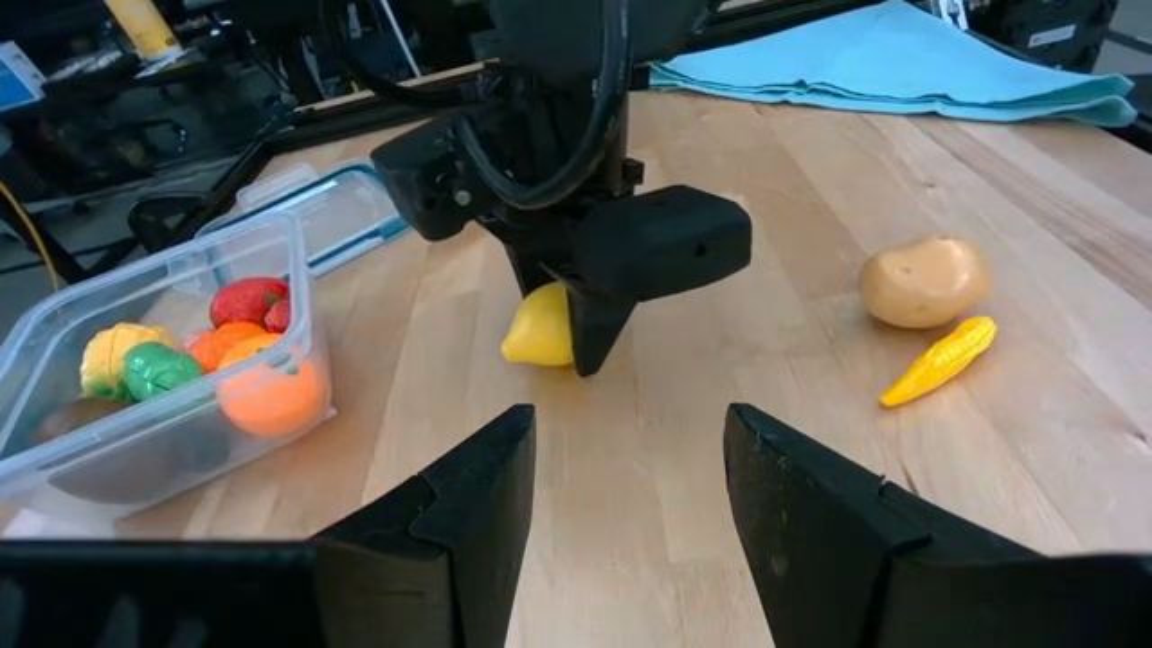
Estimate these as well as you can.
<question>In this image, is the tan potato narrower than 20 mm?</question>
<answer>No.</answer>
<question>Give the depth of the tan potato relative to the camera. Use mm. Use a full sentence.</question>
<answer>The camera is separated from the tan potato by 265 mm.</answer>
